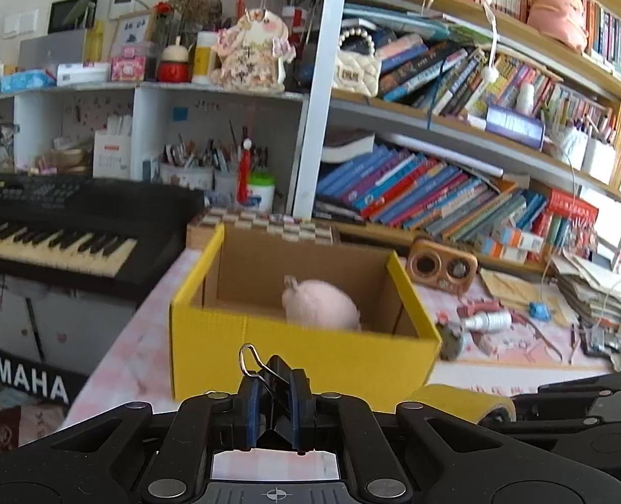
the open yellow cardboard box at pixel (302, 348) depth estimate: 30.6 centimetres.
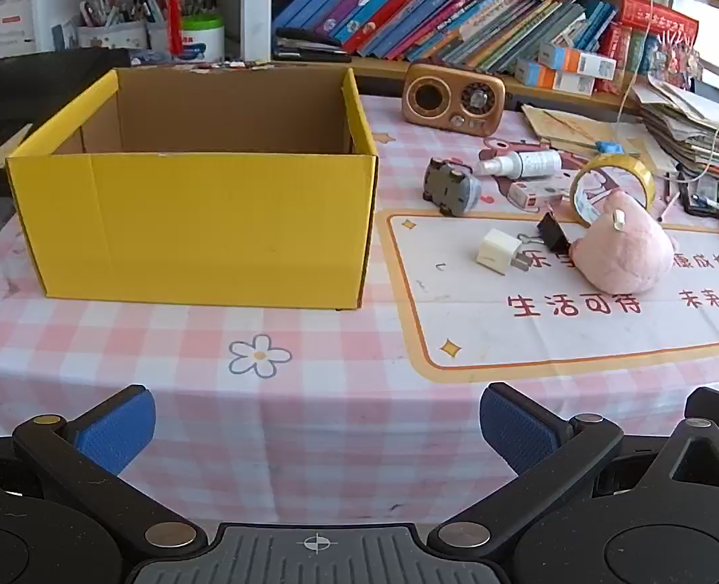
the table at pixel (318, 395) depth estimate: 29.6 centimetres.
